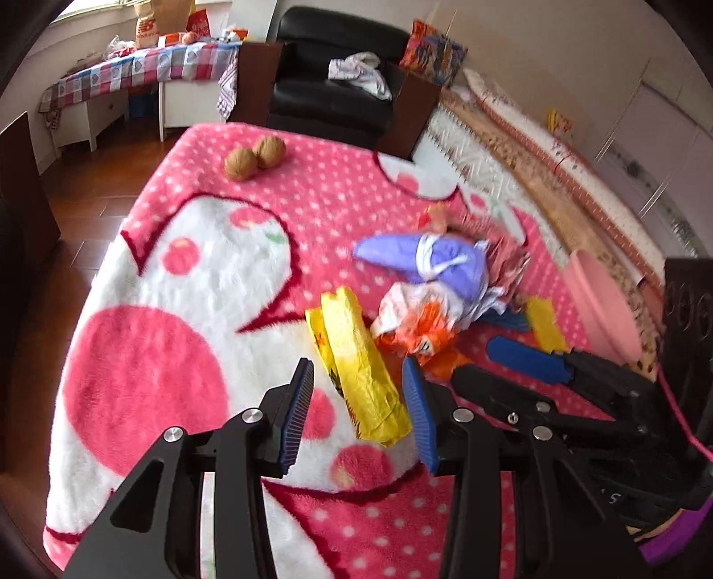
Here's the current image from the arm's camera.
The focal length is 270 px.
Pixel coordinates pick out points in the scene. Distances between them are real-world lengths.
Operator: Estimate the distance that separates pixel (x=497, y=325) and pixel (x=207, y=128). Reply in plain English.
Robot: 0.38 m
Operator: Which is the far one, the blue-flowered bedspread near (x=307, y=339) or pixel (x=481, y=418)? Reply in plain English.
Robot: I don't see the blue-flowered bedspread anywhere in the frame.
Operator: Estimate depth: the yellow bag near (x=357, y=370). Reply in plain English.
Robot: About 0.14 m from the camera.
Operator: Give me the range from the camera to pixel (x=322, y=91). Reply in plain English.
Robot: 0.96 m.
